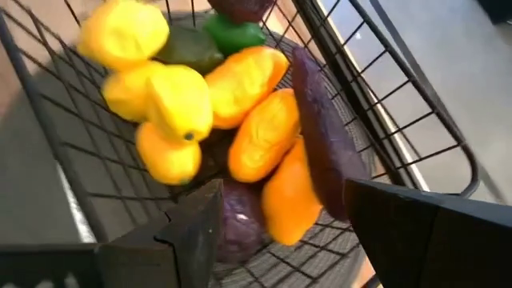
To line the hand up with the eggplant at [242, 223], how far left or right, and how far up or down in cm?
2.5 centimeters to the left, then 6.9 centimeters down
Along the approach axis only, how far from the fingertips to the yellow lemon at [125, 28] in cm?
~12.2 centimeters
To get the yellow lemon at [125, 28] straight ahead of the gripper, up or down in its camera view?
up
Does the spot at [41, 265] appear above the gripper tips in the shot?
no
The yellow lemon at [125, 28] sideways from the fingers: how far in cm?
11.7 centimeters to the left
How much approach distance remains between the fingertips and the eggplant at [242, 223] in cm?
~6.6 centimeters
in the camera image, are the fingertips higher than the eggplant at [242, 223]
yes
